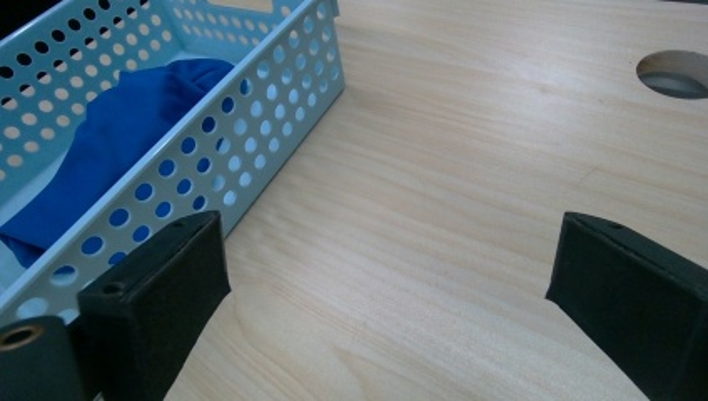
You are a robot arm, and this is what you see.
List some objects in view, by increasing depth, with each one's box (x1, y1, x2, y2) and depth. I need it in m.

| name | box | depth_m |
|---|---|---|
| light blue plastic basket | [0, 0, 344, 324] | 0.221 |
| blue cloth | [0, 58, 232, 267] | 0.227 |

